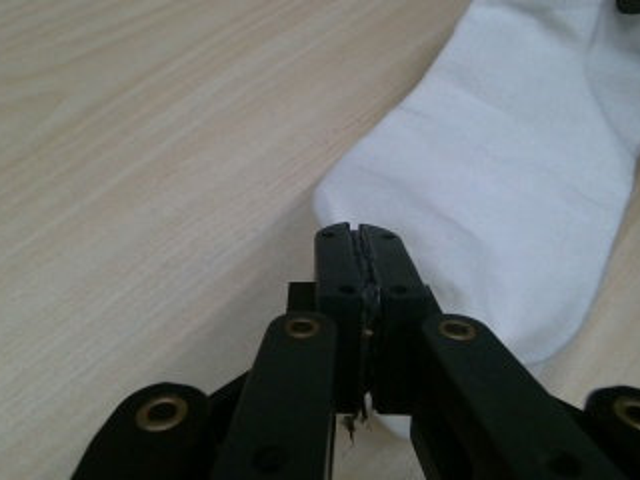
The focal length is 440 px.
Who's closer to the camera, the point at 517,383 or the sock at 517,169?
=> the point at 517,383
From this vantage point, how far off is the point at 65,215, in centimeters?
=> ~15.2cm
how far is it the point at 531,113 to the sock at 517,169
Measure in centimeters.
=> ~2.7cm
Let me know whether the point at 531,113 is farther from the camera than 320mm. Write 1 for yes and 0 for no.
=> 0
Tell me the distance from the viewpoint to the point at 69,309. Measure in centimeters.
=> ~13.8cm
